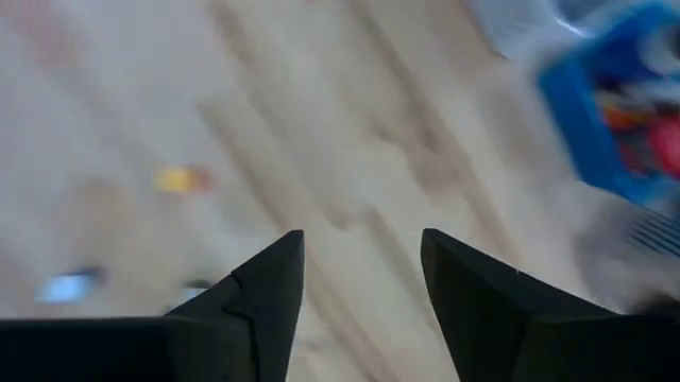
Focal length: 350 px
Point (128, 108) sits 27.9 cm from the camera.
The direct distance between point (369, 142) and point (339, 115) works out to 3.7 cm.
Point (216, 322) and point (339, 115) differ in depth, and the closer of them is point (216, 322).
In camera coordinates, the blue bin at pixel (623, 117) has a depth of 30.7 cm.
